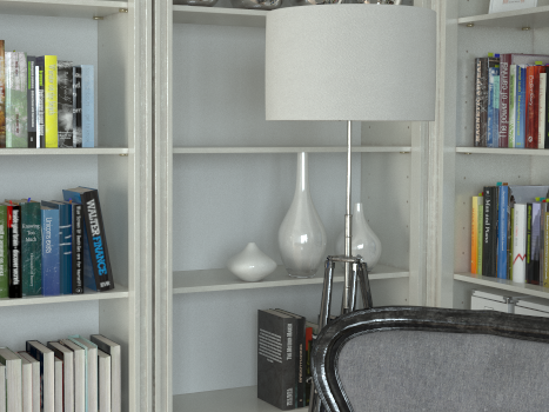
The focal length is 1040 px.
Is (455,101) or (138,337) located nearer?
(138,337)

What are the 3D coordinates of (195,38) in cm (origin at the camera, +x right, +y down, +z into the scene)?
(-26, -54, 336)

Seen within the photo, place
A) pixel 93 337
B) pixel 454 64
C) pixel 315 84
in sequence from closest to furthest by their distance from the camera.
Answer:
pixel 315 84 → pixel 93 337 → pixel 454 64

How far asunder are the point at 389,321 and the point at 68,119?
3.49ft

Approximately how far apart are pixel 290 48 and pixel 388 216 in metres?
1.20

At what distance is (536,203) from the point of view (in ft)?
10.5

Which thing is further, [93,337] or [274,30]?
[93,337]

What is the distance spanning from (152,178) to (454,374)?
1.04 meters

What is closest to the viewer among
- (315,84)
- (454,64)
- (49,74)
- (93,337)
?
(315,84)

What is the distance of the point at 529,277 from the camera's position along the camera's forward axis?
10.4 feet

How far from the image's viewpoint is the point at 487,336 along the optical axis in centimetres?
244

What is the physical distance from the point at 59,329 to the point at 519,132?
154 cm

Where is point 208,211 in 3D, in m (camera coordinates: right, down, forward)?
(-0.22, 0.02, 3.43)

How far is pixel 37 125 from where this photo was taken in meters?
2.85

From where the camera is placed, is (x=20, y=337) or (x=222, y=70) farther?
(x=222, y=70)

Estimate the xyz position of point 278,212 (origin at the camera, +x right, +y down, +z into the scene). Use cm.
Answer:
(1, 2, 355)

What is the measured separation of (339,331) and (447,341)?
0.25 m

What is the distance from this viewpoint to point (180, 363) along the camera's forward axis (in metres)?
3.42

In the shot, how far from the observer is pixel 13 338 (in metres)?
3.15

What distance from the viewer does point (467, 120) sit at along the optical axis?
340 cm

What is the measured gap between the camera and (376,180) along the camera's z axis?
3613 mm

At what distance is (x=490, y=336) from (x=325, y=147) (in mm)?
994

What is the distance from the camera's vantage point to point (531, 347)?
2.37 m
